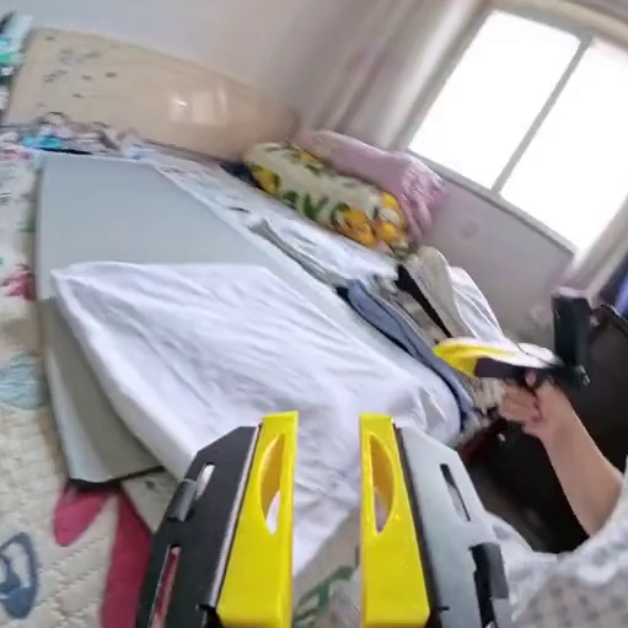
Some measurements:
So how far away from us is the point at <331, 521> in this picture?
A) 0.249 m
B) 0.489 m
A
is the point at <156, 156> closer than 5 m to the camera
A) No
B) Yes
B
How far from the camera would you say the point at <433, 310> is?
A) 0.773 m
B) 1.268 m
A
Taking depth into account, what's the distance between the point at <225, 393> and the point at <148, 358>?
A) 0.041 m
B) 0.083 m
B
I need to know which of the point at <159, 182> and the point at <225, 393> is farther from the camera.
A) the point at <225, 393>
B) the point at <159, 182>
B
